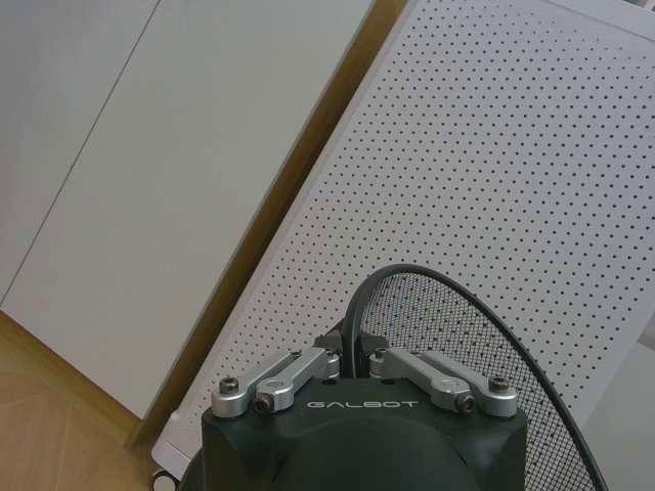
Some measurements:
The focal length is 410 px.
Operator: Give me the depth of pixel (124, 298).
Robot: 29.6 inches.
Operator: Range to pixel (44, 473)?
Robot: 24.6 inches.
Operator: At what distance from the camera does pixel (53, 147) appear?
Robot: 31.3 inches.
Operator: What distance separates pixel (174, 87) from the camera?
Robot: 29.2 inches.
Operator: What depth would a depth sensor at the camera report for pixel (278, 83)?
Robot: 27.4 inches.
